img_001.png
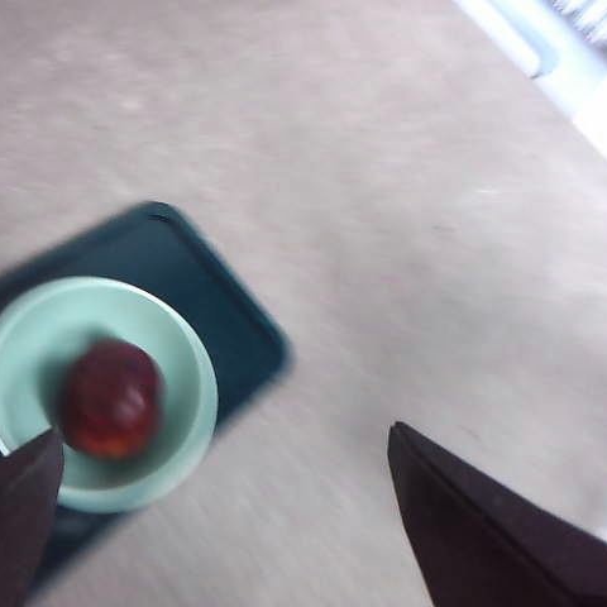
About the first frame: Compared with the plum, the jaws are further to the right in the image.
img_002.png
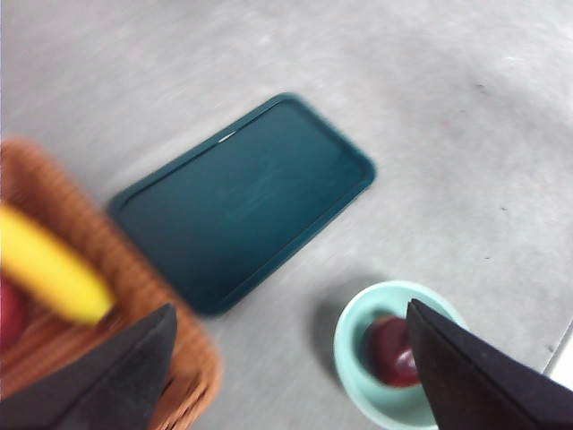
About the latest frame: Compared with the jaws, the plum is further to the right in the image.
